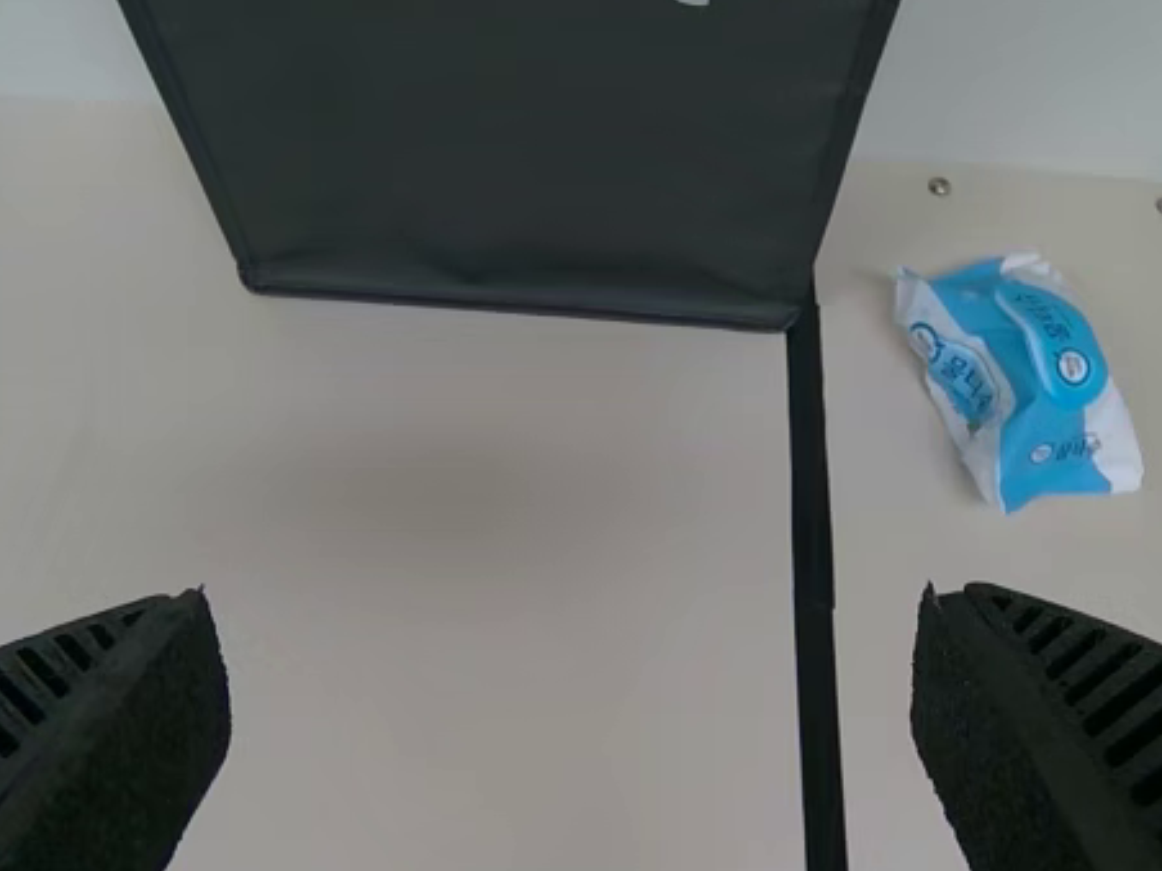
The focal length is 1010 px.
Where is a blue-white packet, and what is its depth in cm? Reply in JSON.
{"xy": [1019, 384], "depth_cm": 46.5}
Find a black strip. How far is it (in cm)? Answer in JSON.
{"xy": [808, 448], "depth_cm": 50.7}
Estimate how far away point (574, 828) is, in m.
0.42
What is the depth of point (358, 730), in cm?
42.9
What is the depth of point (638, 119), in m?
0.42
